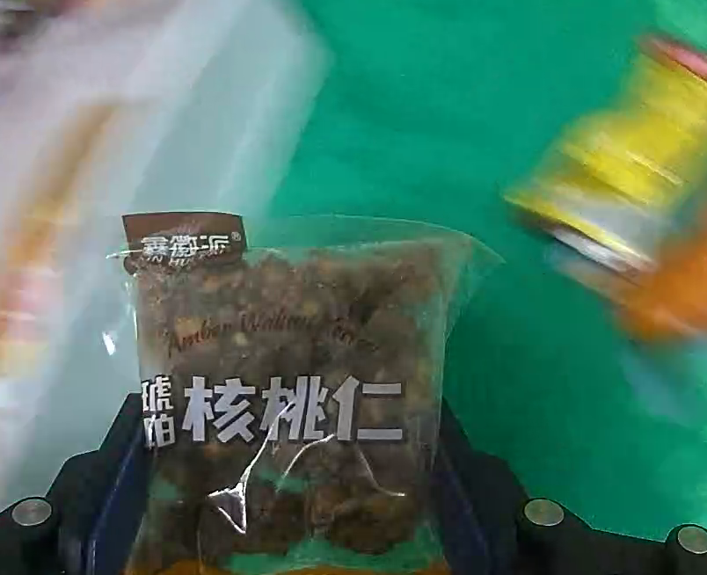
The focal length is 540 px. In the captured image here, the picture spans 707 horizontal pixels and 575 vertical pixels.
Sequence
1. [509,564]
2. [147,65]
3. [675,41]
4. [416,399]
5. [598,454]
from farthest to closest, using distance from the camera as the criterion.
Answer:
[147,65]
[675,41]
[598,454]
[416,399]
[509,564]

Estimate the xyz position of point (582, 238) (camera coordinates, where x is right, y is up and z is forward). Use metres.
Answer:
(0.104, 0.021, 0.229)

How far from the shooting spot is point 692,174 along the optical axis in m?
0.223

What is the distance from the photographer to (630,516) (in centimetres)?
18.0

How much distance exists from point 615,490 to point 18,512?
0.660 ft

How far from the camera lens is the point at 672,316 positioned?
18.9 cm

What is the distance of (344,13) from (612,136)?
254mm

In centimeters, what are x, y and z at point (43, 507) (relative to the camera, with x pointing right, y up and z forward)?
(-5.0, -3.7, 7.4)

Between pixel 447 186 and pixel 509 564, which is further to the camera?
pixel 447 186

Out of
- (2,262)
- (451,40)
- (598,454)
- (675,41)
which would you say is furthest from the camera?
(2,262)

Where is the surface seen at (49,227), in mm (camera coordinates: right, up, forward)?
(-267, 52, 424)

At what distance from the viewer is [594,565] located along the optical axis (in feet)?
0.222

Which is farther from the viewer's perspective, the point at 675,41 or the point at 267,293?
the point at 675,41

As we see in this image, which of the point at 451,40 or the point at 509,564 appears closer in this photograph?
the point at 509,564

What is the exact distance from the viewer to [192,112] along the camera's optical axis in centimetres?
29.8

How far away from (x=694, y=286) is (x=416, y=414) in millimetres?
156

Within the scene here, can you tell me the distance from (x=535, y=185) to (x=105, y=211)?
220 millimetres

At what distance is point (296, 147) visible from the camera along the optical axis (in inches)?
13.81

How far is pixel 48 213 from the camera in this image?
1.448 feet

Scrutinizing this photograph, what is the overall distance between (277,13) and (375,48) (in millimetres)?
75

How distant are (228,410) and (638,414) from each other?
172mm

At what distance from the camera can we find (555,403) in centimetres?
21.4

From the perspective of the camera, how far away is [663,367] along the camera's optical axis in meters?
0.199
